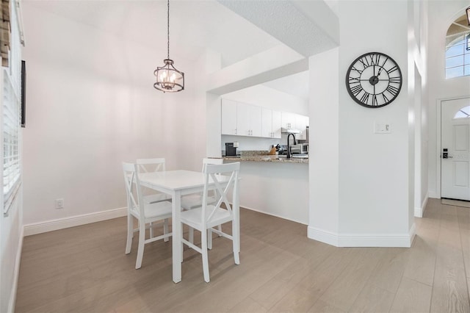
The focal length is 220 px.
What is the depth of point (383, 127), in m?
2.287
